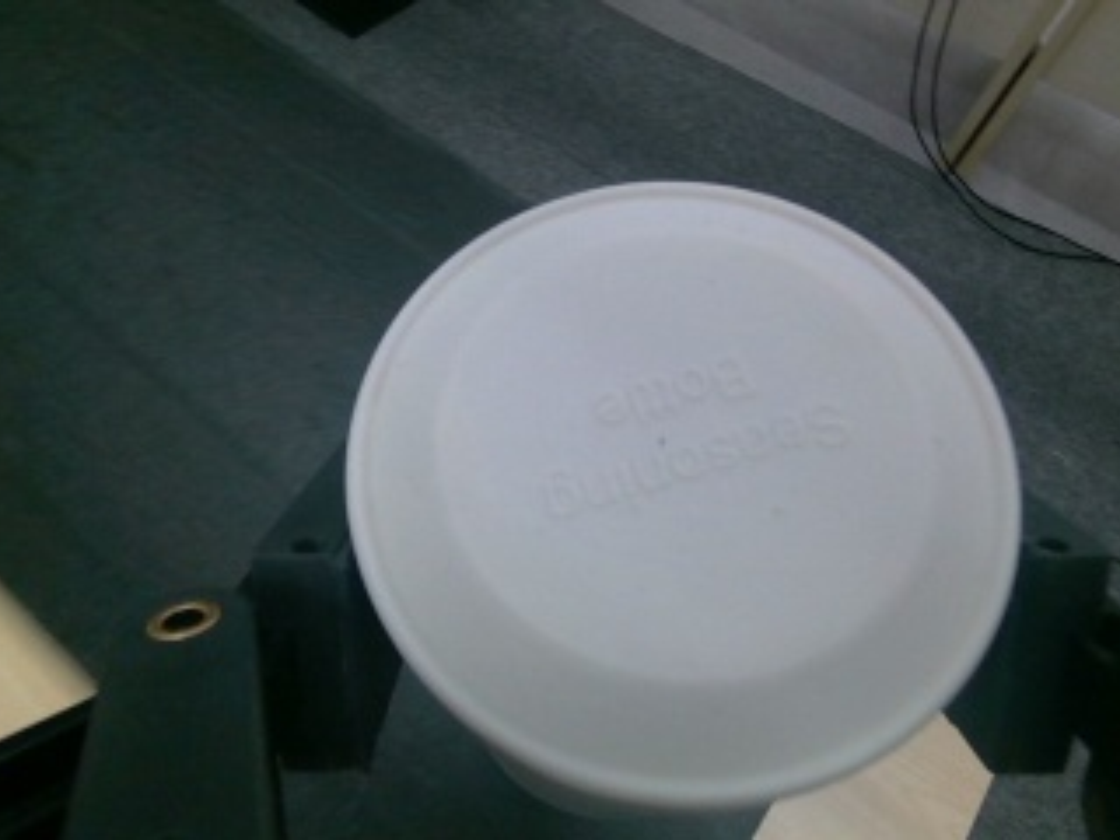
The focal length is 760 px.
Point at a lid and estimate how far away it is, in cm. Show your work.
Position in the image: (684, 460)
Endpoints: (348, 495), (1016, 495)
Span in pixels = 1016 − 348 = 668 px
True span ≈ 6.2 cm
Depth = focal length × true span / span in pixels = 760 × 6.2 / 668 = 7.1 cm
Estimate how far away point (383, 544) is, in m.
0.067
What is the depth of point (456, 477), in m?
0.070
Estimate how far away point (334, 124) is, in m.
0.665
